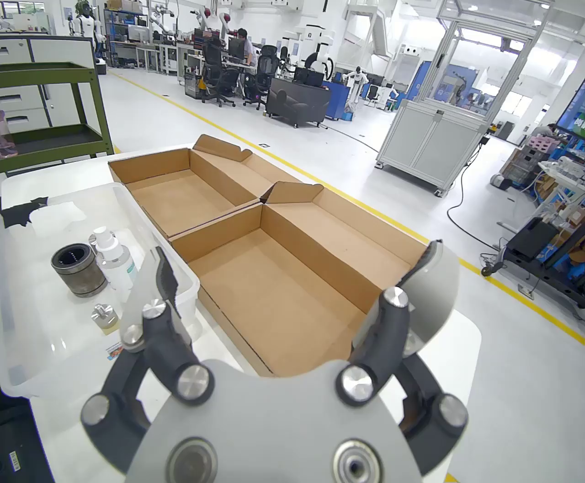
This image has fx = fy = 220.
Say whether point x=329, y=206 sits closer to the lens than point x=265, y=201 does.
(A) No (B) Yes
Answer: (A) No
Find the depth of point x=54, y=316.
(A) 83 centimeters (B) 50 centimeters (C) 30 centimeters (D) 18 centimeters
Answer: (C) 30 centimeters
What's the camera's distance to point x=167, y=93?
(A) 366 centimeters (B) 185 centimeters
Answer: (A) 366 centimeters
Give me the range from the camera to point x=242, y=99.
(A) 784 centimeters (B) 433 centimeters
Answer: (B) 433 centimeters
